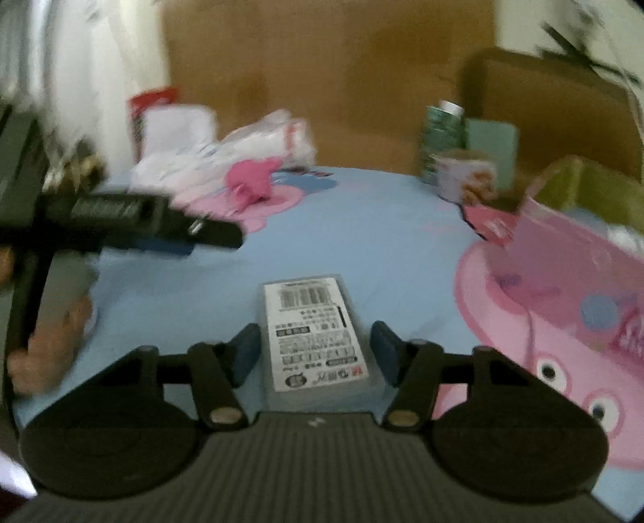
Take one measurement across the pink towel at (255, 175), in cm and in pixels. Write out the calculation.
Physical span: about 5.1 cm
Edge pixels: (248, 159), (265, 200)
Span in pixels = sqrt((265 - 248)^2 + (200 - 159)^2) = 44 px
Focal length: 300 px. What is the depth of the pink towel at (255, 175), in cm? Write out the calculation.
Distance = focal length * physical span / span in pixels = 300 * 5.1 / 44 = 34.8 cm
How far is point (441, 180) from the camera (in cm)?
33.8
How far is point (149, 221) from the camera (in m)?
0.114
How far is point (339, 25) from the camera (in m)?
0.405
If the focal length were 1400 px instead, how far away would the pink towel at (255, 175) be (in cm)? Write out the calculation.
Distance = focal length * physical span / span in pixels = 1400 * 5.1 / 44 = 162.3 cm
